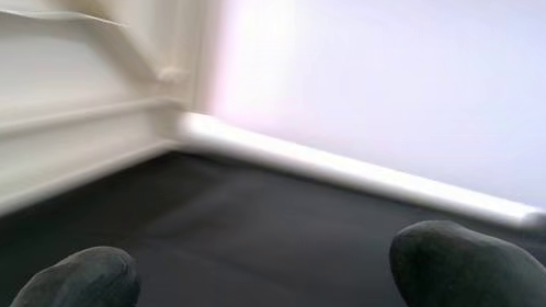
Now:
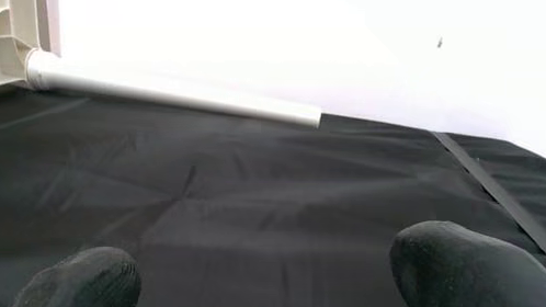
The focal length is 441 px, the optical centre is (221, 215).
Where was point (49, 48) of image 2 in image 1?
[203, 108]
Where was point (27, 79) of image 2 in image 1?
[177, 141]
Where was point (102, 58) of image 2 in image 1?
[255, 123]
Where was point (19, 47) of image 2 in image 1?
[175, 108]
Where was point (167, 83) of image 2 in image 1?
[335, 160]
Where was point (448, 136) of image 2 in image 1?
out of view
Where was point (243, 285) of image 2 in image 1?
out of view
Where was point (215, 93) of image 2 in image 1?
[393, 176]
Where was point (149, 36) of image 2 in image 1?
[313, 104]
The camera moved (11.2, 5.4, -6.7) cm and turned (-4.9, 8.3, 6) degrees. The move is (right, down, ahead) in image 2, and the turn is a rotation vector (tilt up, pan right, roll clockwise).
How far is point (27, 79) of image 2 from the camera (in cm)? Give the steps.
Same point in image 1: (177, 141)
Lens distortion: small
Without the rotation = (177, 141) rotated by (4.9, -8.3, -6) degrees = (100, 108)
Shift in x = 100 - 27 = 73 px
Pixels from centre = 100 - 221 = -121 px
Depth = (focal length × move right - pixels from centre × move ahead) / shift = (441 × 11.2 - (-121) × (-6.7)) / 73 = (4939.2 - 810.7) / 73 = 4128.5 / 73 = 56.6 cm
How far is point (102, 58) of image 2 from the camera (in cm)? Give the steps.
Same point in image 1: (255, 123)
Lens distortion: small
Without the rotation = (255, 123) rotated by (4.9, -8.3, -6) degrees = (179, 83)
Shift in x = 179 - 102 = 77 px
Pixels from centre = 179 - 221 = -42 px
Depth = (focal length × move right - pixels from centre × move ahead) / shift = (441 × 11.2 - (-42) × (-6.7)) / 77 = (4939.2 - 281.4) / 77 = 4657.8 / 77 = 60.5 cm
